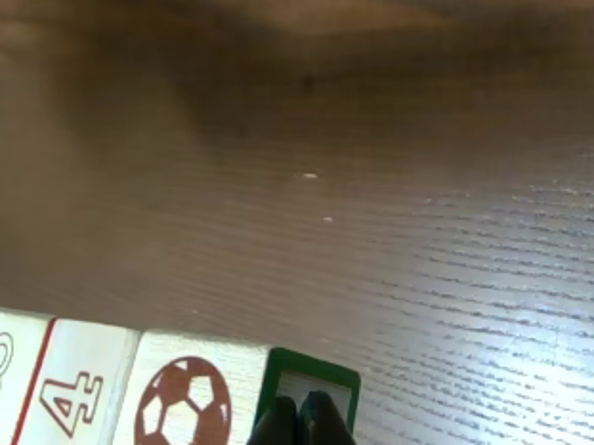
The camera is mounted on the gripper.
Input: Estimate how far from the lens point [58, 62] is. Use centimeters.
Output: Roughly 32.0 cm from the viewpoint.
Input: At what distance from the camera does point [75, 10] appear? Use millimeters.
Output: Estimated at 305 mm.
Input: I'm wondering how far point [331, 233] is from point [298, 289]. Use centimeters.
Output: Just about 2.8 cm.
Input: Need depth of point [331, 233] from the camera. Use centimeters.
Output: About 23.4 cm from the camera.
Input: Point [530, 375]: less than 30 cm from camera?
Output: yes
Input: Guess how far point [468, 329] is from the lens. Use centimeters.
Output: 20.7 cm from the camera.
